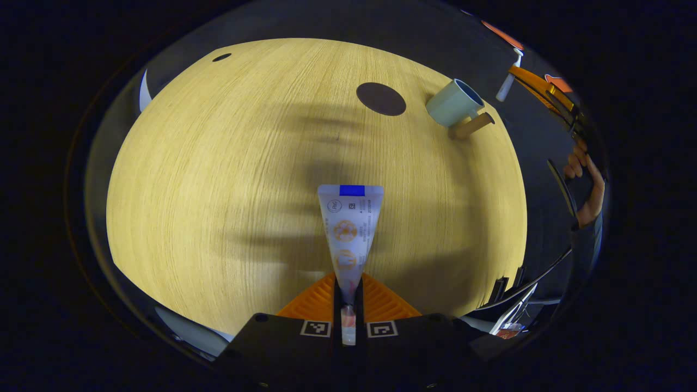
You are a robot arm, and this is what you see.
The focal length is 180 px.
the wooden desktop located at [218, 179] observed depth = 177 mm.
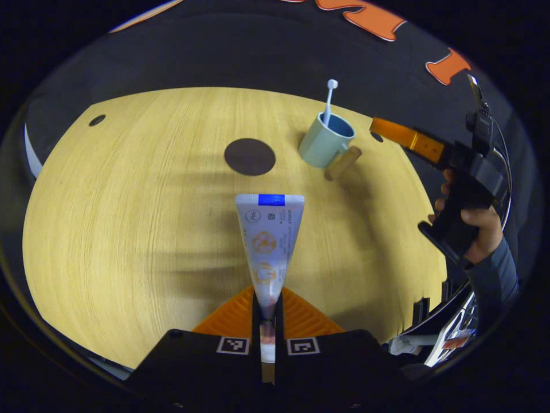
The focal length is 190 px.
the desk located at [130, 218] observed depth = 208 mm.
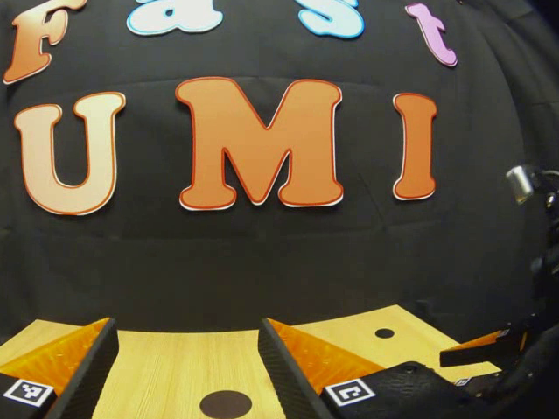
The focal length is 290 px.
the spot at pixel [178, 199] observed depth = 520 mm.
